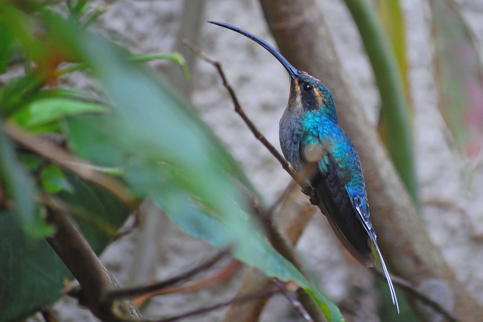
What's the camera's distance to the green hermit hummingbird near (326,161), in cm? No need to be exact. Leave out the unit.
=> 25
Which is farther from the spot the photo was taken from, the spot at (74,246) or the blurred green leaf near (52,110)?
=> blurred green leaf near (52,110)
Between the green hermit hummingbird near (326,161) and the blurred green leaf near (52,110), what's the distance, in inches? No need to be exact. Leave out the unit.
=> 6
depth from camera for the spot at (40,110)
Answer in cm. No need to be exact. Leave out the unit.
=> 33
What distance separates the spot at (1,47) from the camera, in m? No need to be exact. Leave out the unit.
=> 0.29
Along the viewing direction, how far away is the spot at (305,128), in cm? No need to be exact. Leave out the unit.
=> 26
